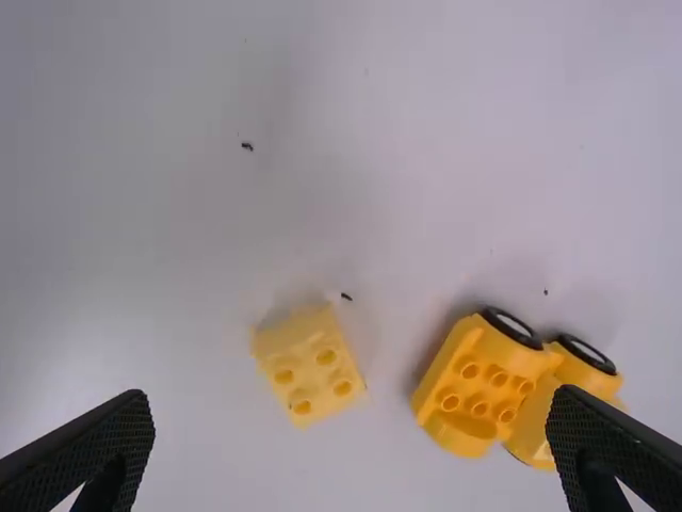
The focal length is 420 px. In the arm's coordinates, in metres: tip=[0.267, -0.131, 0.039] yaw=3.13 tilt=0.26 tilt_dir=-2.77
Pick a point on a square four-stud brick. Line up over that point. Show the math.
Square four-stud brick: at (311, 366)
Spot straight below the gripper: (306, 285)
Gap right in the image: about -0.002 m
Gap up in the image: about -0.021 m
Image right, in the arm's axes = (cos(yaw), sin(yaw)) = (cos(3.13), sin(3.13)) = (-1.000, 0.012)
Image up, in the arm's axes = (-sin(yaw), cos(yaw)) = (-0.012, -1.000)
Move = gap right * image right + gap up * image up = -0.002 * (-1.000, 0.012) + (-0.021) * (-0.012, -1.000) = (0.002, 0.021) m
New position = tip + move = (0.267, -0.131) + (0.002, 0.021) = (0.269, -0.110) m
Distance to move = sqrt(0.002^2 + 0.021^2) = 0.021 m
Lined up already (within 0.02 m)? 0.021 >= 0.02, so no
